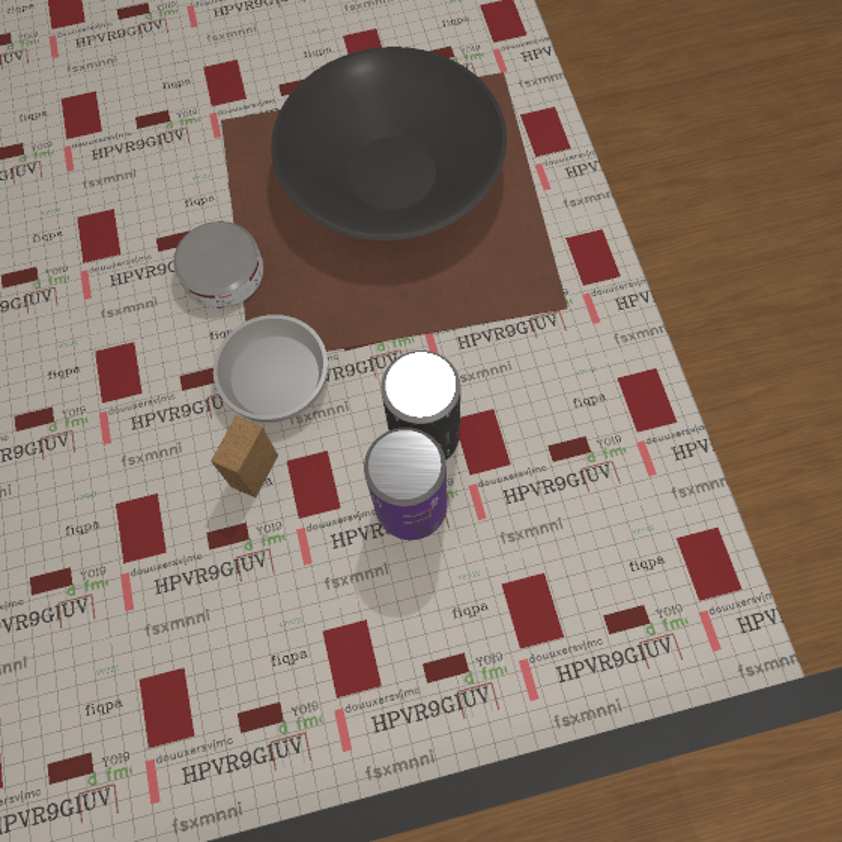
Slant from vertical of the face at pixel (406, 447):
90°
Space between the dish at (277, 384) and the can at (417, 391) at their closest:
70 mm
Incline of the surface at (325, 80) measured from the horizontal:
49°
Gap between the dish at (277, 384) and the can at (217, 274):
36 mm
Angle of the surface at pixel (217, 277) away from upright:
90°
